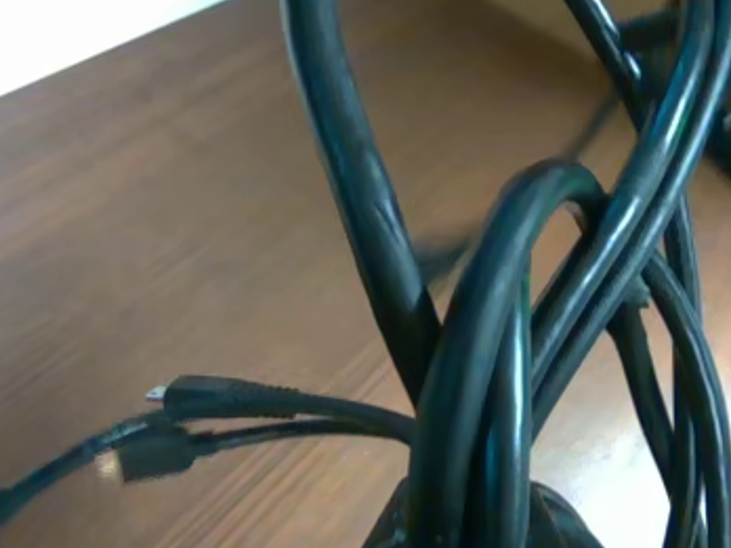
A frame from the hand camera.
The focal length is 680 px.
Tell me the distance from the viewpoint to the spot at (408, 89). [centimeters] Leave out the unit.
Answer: 75.2
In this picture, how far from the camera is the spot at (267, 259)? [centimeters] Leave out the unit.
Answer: 58.2
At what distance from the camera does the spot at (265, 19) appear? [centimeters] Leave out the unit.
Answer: 78.8
